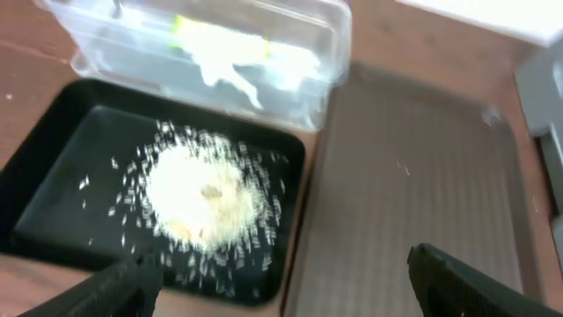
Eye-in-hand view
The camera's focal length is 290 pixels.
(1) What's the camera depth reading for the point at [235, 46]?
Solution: That's 41.1 cm.
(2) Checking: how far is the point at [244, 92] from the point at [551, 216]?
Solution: I'd say 46.0 cm.
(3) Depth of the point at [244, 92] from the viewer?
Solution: It's 35.9 cm away.
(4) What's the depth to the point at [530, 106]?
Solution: 47.7 cm or so.
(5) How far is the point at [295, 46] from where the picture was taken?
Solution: Looks like 42.4 cm.
